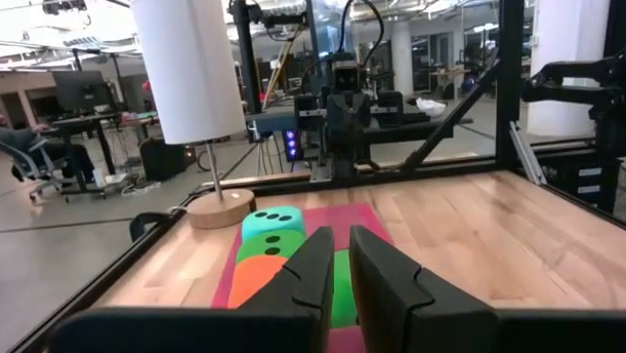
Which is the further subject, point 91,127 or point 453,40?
point 453,40

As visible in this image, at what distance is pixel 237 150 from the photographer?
432.2cm

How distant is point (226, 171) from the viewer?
11.646 feet

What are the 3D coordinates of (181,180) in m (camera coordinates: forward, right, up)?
(4.428, -1.757, -0.049)

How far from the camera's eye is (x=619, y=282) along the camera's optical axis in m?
0.351

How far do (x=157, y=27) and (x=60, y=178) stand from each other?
15.725 ft

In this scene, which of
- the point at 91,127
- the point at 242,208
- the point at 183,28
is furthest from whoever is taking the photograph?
the point at 91,127

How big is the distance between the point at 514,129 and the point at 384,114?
1.039ft

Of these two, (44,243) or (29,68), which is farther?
(29,68)

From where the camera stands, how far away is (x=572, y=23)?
316.9 cm

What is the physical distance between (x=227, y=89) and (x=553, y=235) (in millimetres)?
563

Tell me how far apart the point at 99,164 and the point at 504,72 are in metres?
4.943

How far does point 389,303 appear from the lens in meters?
0.068

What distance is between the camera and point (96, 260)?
8.374 ft

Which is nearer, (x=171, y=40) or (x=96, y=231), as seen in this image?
(x=171, y=40)

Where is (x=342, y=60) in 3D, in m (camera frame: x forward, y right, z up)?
(0.618, 0.055, 0.216)

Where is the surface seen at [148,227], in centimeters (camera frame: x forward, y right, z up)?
(64.6, -32.4, -10.0)

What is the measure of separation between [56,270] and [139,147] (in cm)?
211.6

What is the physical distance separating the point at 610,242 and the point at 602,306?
0.146 metres

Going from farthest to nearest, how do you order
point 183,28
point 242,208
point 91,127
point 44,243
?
1. point 91,127
2. point 44,243
3. point 242,208
4. point 183,28

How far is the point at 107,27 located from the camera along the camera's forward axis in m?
4.687

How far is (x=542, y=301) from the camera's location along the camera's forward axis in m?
0.339

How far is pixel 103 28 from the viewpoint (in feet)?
15.391
